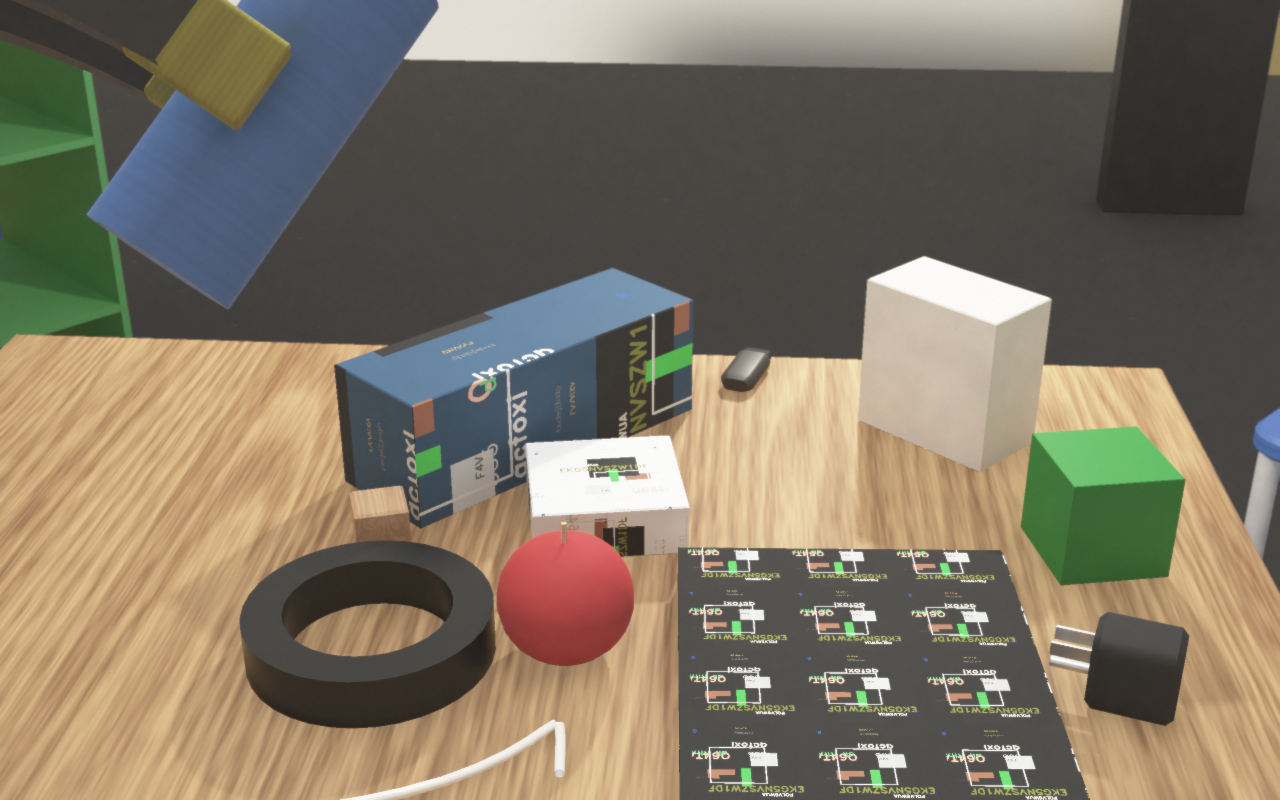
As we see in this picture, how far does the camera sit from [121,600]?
2.473ft

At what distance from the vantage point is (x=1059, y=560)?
2.508 ft

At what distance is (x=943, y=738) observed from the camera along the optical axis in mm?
636

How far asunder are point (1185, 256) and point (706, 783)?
10.876 ft

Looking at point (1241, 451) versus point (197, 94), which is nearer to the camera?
point (197, 94)

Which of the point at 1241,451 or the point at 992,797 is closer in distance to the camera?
the point at 992,797

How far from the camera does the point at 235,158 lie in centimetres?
30.6

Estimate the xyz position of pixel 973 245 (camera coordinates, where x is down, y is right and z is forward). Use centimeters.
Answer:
(-36.4, 78.5, 371.3)

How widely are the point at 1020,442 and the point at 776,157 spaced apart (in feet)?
11.485

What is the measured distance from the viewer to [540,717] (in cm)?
67.4

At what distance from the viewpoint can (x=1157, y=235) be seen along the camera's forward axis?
377.3cm

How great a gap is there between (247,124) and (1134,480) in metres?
0.546

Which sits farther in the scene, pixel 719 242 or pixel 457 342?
pixel 719 242

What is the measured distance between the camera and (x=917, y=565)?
752mm

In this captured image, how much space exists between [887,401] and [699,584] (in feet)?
0.708

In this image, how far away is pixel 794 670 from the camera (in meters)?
0.677

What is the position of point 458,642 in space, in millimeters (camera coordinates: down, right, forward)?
(105, -78, 682)
